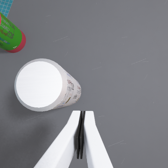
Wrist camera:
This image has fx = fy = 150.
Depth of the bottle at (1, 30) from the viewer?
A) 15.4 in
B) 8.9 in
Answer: B
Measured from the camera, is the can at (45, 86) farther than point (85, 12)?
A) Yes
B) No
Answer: B
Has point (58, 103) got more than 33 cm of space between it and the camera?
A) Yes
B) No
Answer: B
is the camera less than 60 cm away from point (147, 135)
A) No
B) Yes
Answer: B
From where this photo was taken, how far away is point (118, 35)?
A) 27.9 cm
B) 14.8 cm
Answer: A
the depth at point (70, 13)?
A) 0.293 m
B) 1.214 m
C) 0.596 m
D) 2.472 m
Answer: A
